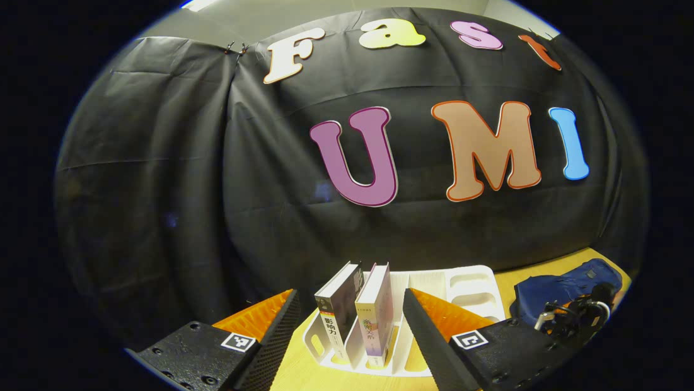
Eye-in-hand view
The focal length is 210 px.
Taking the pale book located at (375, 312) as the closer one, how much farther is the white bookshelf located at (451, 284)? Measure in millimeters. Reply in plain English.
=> Around 93 mm, I think.
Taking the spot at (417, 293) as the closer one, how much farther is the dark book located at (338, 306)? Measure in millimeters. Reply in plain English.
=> Around 156 mm, I think.
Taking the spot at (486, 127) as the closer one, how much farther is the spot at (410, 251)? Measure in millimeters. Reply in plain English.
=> Around 146 mm, I think.
